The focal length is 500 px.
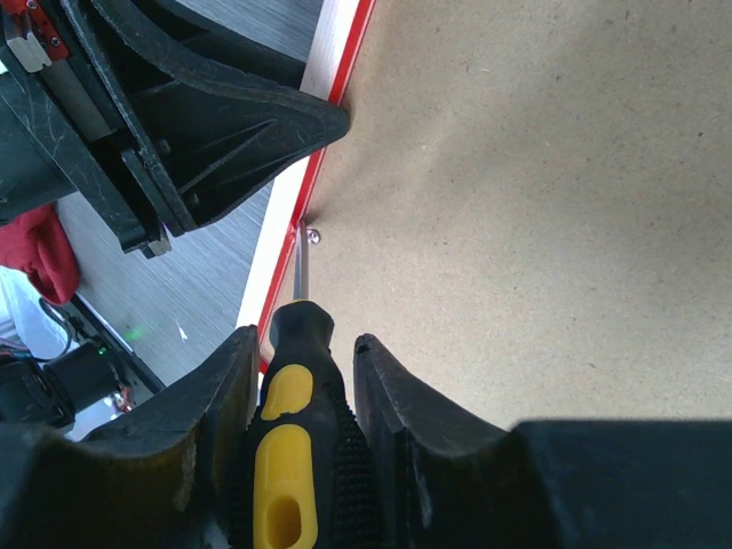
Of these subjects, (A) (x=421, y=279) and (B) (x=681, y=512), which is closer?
(B) (x=681, y=512)

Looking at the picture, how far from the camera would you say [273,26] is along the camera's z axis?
229 mm

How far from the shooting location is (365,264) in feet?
0.793

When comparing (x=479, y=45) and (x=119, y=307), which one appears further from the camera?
(x=119, y=307)

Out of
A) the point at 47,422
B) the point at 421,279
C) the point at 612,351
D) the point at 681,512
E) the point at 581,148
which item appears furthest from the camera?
the point at 47,422

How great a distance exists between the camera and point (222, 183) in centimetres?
19.6

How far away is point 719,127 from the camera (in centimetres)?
14.4

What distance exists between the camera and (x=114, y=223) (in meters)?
0.163

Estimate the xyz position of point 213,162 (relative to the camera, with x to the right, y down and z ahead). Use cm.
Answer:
(-5.8, -4.2, 18.3)

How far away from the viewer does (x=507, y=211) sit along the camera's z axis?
18.9 centimetres

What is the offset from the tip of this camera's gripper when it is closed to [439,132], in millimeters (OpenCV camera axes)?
(46, -74, 44)

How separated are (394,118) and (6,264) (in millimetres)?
491

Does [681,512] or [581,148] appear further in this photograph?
[581,148]

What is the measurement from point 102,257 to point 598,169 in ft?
1.421

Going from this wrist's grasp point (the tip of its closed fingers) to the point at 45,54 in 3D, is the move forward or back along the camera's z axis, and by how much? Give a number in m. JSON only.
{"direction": "back", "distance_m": 0.035}

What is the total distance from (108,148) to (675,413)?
0.213 meters

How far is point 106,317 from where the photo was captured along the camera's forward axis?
502mm

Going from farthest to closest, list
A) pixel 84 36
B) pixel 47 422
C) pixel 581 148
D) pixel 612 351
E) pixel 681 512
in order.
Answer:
pixel 47 422 > pixel 612 351 > pixel 581 148 > pixel 84 36 > pixel 681 512

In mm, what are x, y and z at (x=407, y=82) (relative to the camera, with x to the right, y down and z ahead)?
(15, -73, 192)

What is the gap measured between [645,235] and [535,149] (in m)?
0.044

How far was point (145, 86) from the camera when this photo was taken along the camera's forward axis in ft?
0.478

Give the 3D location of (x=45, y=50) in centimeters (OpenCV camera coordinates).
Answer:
(-7.8, -5.5, 11.3)

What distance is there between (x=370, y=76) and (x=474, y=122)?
48 millimetres

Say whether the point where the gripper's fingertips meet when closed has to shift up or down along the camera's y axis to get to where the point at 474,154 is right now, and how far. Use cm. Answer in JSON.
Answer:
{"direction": "up", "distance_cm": 6.4}

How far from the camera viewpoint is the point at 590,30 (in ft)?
0.499

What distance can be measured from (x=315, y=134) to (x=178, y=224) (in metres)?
0.067

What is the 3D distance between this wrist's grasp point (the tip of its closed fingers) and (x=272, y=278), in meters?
0.137
